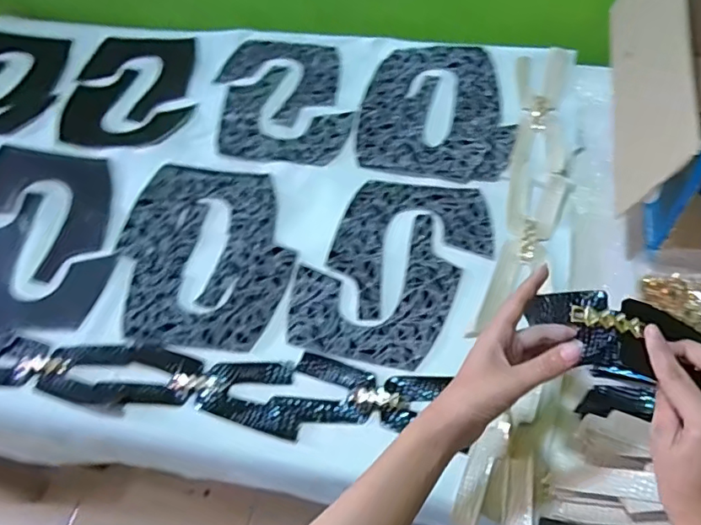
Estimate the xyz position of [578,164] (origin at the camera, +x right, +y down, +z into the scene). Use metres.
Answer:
(0.290, -0.125, 0.652)

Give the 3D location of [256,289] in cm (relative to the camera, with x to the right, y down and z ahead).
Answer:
(-10.4, 3.2, 65.7)

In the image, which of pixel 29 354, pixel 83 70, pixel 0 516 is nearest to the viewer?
pixel 29 354

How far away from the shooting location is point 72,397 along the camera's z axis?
626 millimetres

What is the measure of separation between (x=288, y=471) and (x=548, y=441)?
266 millimetres

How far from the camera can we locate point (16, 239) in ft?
2.471

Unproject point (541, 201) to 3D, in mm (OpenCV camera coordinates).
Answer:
(234, -74, 632)

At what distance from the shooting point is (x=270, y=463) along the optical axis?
572 millimetres

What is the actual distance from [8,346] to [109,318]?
11.4 centimetres

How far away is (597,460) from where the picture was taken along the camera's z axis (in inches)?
18.70

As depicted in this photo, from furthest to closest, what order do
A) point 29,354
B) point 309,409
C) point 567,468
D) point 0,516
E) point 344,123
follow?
point 0,516, point 344,123, point 29,354, point 309,409, point 567,468

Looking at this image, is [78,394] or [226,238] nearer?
[78,394]

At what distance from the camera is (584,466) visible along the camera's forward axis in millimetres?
476

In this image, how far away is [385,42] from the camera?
2.722ft

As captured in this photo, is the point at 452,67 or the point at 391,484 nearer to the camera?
the point at 391,484

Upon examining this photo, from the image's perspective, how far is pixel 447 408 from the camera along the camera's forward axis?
37.8 centimetres

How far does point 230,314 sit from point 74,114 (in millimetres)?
414

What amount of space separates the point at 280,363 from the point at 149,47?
1.948ft

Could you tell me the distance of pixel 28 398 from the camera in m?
0.652

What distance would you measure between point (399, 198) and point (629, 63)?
1.003 feet

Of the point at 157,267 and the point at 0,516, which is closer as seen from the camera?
the point at 157,267

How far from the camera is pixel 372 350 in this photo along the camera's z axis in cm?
59.4

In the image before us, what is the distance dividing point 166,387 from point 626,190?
1.714 ft
